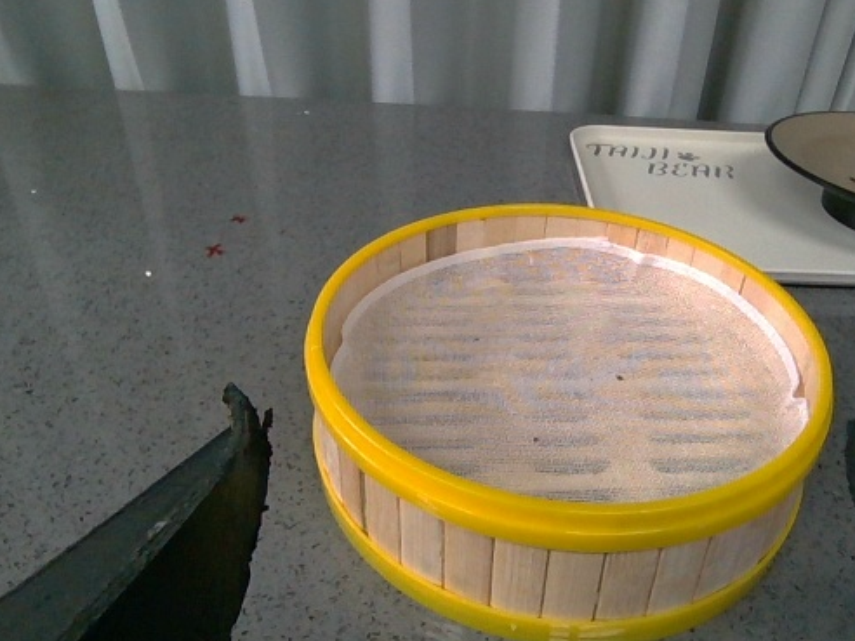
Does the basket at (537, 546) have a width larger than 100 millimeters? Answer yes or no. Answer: yes
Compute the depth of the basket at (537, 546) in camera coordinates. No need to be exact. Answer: 212 millimeters
